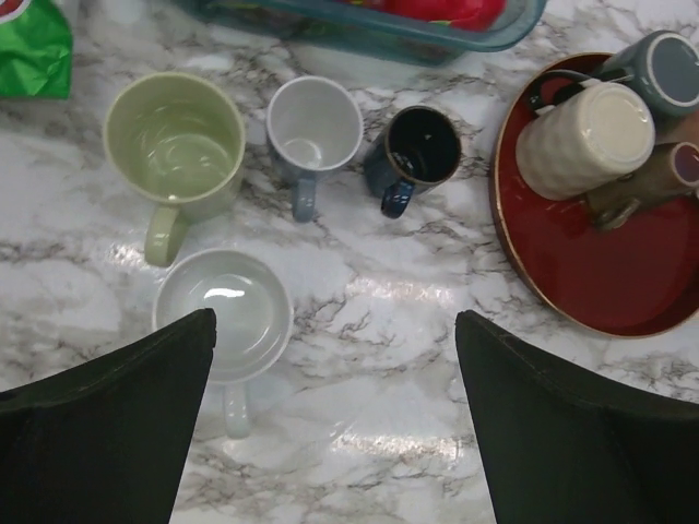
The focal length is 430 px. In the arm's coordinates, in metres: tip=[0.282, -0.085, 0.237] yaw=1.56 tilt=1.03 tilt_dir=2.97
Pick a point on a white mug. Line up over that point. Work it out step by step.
White mug: pixel (226, 281)
Spot straight below the gripper: (288, 322)
Offset right in the image ≈ -0.043 m
Offset up in the image ≈ 0.035 m
Image right, in the arm's axes = (cos(yaw), sin(yaw)) = (cos(1.56), sin(1.56)) = (0.011, 1.000)
Image up, in the arm's axes = (-sin(yaw), cos(yaw)) = (-1.000, 0.011)
Move = offset right × image right + offset up × image up = -0.043 × (0.011, 1.000) + 0.035 × (-1.000, 0.011) = (-0.035, -0.043) m
Goal = tip + move = (0.282, -0.085) + (-0.035, -0.043) = (0.247, -0.128) m
Distance to move = √((-0.035)² + (-0.043)²) = 0.055 m
Lined up already (within 0.02 m)? 0.055 ≥ 0.02, so no
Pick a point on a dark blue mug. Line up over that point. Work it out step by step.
Dark blue mug: pixel (413, 155)
Spot straight below the gripper: (288, 322)
Offset right in the image ≈ 0.117 m
Offset up in the image ≈ 0.150 m
Image right, in the arm's axes = (cos(yaw), sin(yaw)) = (cos(1.56), sin(1.56)) = (0.011, 1.000)
Image up, in the arm's axes = (-sin(yaw), cos(yaw)) = (-1.000, 0.011)
Move = offset right × image right + offset up × image up = 0.117 × (0.011, 1.000) + 0.150 × (-1.000, 0.011) = (-0.149, 0.119) m
Goal = tip + move = (0.282, -0.085) + (-0.149, 0.119) = (0.133, 0.034) m
Distance to move = √((-0.149)² + 0.119²) = 0.191 m
Lined up already (within 0.02 m)? 0.191 ≥ 0.02, so no
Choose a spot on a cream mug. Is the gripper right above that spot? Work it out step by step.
Cream mug: pixel (588, 141)
Spot straight below the gripper: (288, 322)
Offset right in the image ≈ 0.246 m
Offset up in the image ≈ 0.150 m
Image right, in the arm's axes = (cos(yaw), sin(yaw)) = (cos(1.56), sin(1.56)) = (0.011, 1.000)
Image up, in the arm's axes = (-sin(yaw), cos(yaw)) = (-1.000, 0.011)
Move = offset right × image right + offset up × image up = 0.246 × (0.011, 1.000) + 0.150 × (-1.000, 0.011) = (-0.147, 0.248) m
Goal = tip + move = (0.282, -0.085) + (-0.147, 0.248) = (0.135, 0.163) m
Distance to move = √((-0.147)² + 0.248²) = 0.288 m
Lined up (within 0.02 m)? 0.288 ≥ 0.02, so no
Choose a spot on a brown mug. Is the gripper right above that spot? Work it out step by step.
Brown mug: pixel (668, 177)
Spot straight below the gripper: (288, 322)
Offset right in the image ≈ 0.335 m
Offset up in the image ≈ 0.127 m
Image right, in the arm's axes = (cos(yaw), sin(yaw)) = (cos(1.56), sin(1.56)) = (0.011, 1.000)
Image up, in the arm's axes = (-sin(yaw), cos(yaw)) = (-1.000, 0.011)
Move = offset right × image right + offset up × image up = 0.335 × (0.011, 1.000) + 0.127 × (-1.000, 0.011) = (-0.123, 0.336) m
Goal = tip + move = (0.282, -0.085) + (-0.123, 0.336) = (0.159, 0.251) m
Distance to move = √((-0.123)² + 0.336²) = 0.358 m
Lined up (within 0.02 m)? 0.358 ≥ 0.02, so no
